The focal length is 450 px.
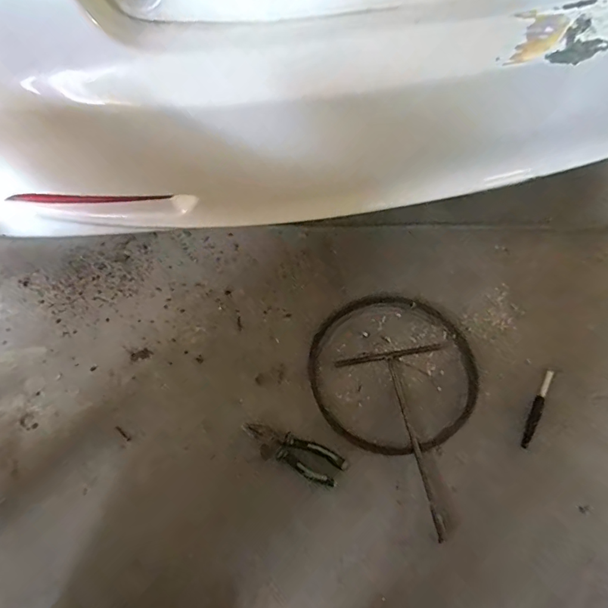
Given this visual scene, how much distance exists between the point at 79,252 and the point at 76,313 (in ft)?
0.46

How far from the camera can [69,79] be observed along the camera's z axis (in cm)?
37.9

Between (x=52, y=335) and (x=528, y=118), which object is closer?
(x=528, y=118)

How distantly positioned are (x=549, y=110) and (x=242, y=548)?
687 millimetres

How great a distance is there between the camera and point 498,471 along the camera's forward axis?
707 mm

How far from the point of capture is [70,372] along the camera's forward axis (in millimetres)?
791

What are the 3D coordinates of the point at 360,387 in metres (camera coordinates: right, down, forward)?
(0.098, 0.145, 0.781)

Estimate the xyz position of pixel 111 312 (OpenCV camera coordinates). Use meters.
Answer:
(-0.364, 0.016, 0.851)

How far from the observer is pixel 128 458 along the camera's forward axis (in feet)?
2.34

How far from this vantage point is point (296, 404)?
74.7cm

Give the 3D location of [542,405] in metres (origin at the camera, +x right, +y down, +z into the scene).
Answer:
(0.405, 0.173, 0.765)

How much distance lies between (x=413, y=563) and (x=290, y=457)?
231 millimetres

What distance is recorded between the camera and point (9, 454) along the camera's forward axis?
714mm

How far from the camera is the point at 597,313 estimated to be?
85.9cm

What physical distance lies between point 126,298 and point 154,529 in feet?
1.36

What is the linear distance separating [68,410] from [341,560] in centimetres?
50.1

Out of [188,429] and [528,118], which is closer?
[528,118]

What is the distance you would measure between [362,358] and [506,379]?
0.837 feet

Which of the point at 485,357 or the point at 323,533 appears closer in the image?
the point at 323,533

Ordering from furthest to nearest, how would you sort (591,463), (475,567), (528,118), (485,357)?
(485,357)
(591,463)
(475,567)
(528,118)

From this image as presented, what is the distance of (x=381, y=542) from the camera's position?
2.161 ft

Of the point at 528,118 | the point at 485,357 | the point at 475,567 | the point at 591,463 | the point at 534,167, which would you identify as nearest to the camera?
the point at 528,118

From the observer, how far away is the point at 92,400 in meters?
0.77
